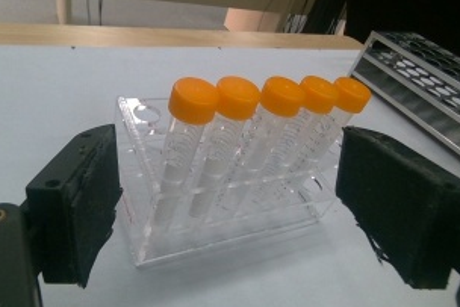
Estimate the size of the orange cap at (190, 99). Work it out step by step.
Real size ≈ 1.9 cm
Opposite edges: (172, 95), (216, 106)
Size in pixels = sqrt((216 - 172)^2 + (106 - 95)^2) = 45 px
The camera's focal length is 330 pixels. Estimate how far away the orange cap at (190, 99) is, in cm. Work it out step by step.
Depth = focal length * real size / size in pixels = 330 * 1.9 / 45 = 13.9 cm
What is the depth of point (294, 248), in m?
0.24
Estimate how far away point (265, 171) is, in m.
0.19
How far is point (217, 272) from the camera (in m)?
0.21
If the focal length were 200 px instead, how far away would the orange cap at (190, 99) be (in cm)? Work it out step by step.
Depth = focal length * real size / size in pixels = 200 * 1.9 / 45 = 8.4 cm
